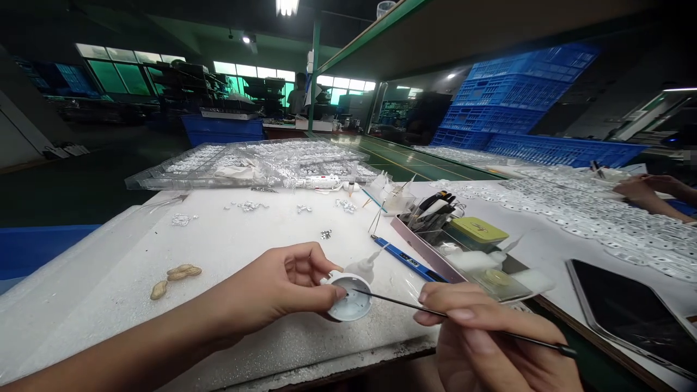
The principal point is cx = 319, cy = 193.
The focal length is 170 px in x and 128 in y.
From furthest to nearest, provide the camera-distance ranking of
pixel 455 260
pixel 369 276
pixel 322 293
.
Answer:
pixel 455 260 → pixel 369 276 → pixel 322 293

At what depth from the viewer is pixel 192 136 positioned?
5.120 feet

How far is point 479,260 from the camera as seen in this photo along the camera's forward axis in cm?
22.9

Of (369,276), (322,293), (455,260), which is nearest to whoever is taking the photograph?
(322,293)

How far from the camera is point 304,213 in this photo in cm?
35.5

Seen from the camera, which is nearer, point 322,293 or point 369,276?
point 322,293

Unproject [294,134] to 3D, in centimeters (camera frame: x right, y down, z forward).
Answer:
(-25.6, -80.7, 177.0)

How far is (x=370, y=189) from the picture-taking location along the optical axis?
466 mm

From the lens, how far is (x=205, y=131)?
154.6 cm

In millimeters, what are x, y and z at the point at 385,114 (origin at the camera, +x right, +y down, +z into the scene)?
(2513, -3958, 6460)

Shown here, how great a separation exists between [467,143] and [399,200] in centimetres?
155.9

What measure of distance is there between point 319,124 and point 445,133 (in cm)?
120.6

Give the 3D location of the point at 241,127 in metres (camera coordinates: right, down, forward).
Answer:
(-0.724, -0.810, 1.590)

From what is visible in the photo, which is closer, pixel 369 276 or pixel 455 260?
pixel 369 276

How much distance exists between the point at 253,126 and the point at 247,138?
0.596 feet

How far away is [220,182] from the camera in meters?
0.426

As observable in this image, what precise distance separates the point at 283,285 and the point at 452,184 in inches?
25.64

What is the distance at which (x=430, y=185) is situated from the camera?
54.5 cm

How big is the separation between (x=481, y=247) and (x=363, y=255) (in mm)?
179

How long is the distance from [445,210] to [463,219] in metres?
0.056

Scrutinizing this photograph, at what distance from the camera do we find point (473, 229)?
0.264m

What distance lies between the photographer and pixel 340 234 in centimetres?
30.4
